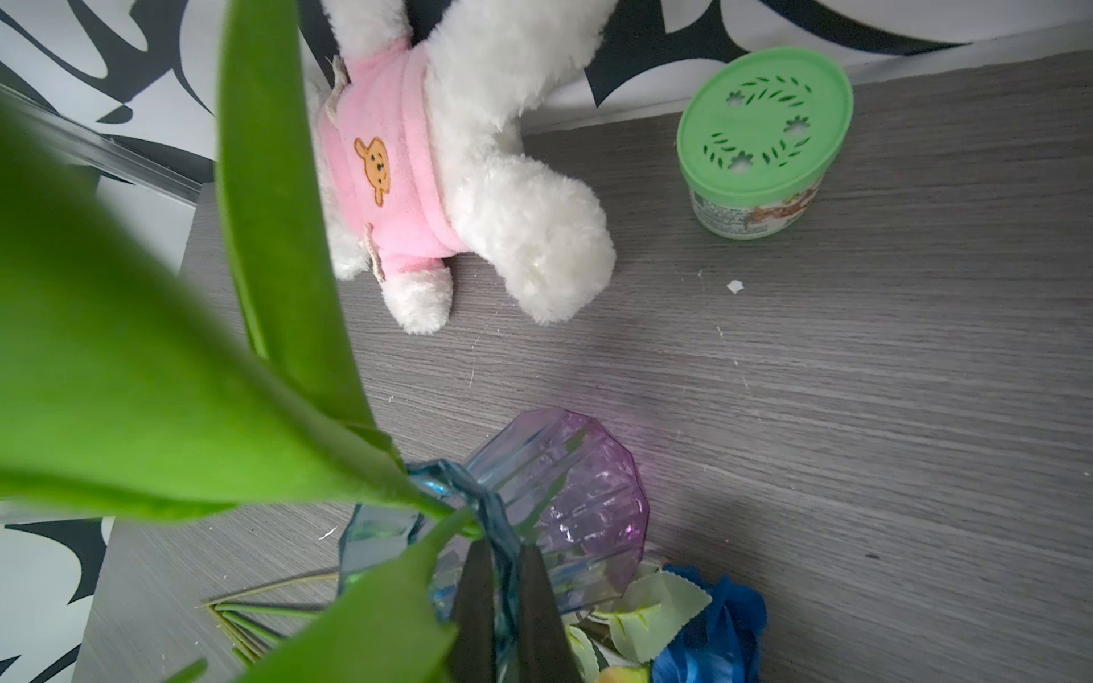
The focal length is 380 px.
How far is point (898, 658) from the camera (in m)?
0.159
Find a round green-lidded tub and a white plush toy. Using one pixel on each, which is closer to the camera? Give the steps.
Round green-lidded tub: pixel (764, 122), depth ≈ 17.2 cm
White plush toy: pixel (434, 188), depth ≈ 23.0 cm
Depths: 17.2 < 23.0
Closer to the camera: round green-lidded tub
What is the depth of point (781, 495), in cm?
18.6
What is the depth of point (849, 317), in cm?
18.6
